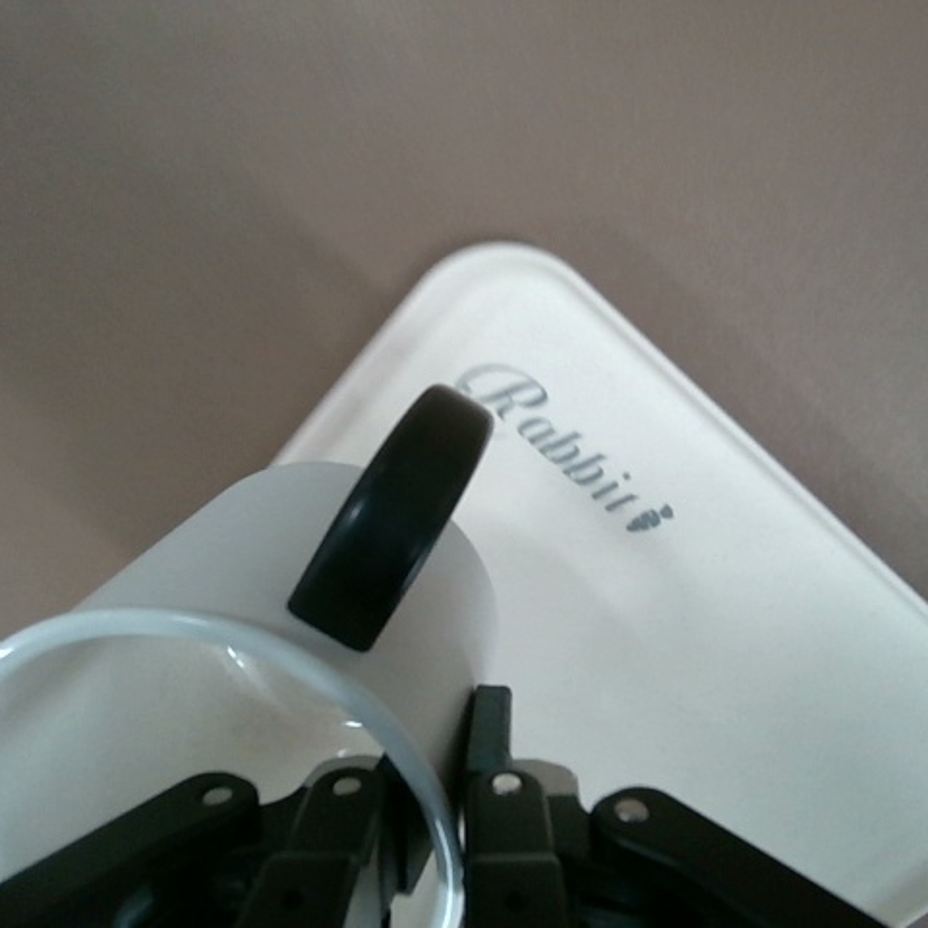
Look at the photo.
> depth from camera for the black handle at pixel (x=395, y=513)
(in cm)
That's 11.4 cm.
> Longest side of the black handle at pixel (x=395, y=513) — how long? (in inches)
Around 1.7 in long.
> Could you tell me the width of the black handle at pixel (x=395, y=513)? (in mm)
Roughly 15 mm.
